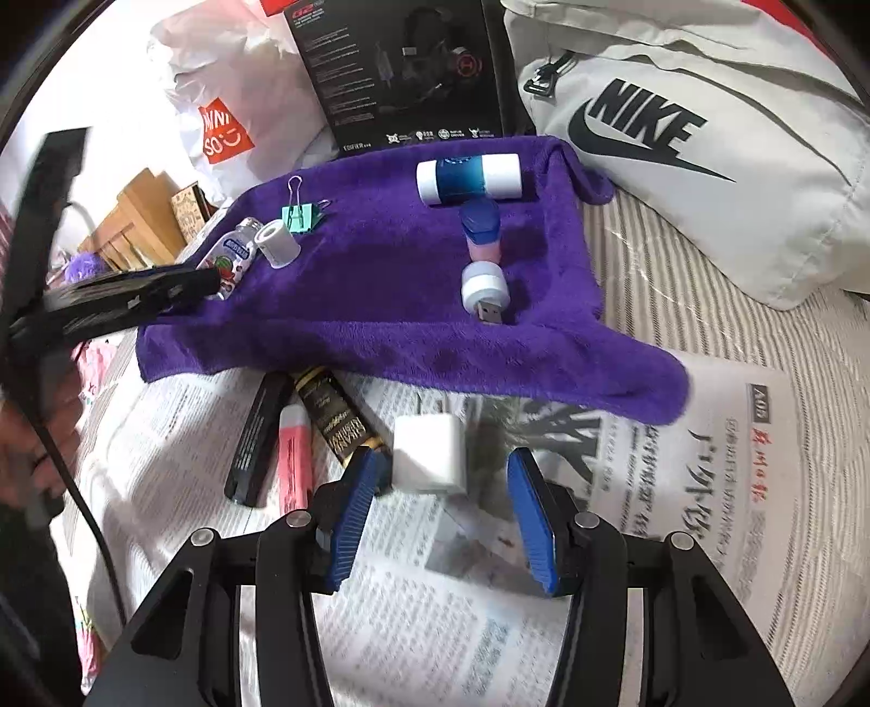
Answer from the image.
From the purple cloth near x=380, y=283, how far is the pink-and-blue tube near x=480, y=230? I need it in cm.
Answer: 7.2 cm
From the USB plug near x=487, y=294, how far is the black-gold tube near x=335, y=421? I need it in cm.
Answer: 9.4 cm
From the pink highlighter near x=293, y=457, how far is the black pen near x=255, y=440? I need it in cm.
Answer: 3.1 cm
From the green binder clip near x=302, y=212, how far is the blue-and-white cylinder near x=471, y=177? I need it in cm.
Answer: 14.9 cm
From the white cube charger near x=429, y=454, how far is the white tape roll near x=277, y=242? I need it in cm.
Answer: 21.0 cm
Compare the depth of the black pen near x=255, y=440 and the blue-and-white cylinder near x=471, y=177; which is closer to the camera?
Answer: the black pen
